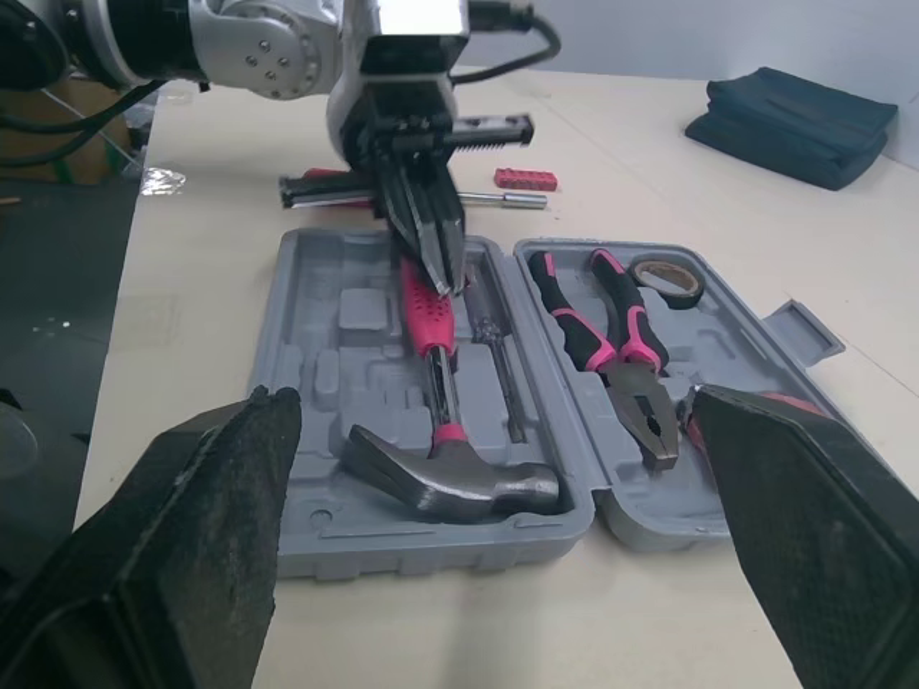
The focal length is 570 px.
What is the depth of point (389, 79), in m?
0.252
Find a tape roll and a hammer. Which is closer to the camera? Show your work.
Tape roll: pixel (681, 287), depth ≈ 33.3 cm
Hammer: pixel (451, 484), depth ≈ 19.2 cm
Depths: 19.2 < 33.3
Closer to the camera: hammer
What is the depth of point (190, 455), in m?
0.067
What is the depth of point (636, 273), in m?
0.333
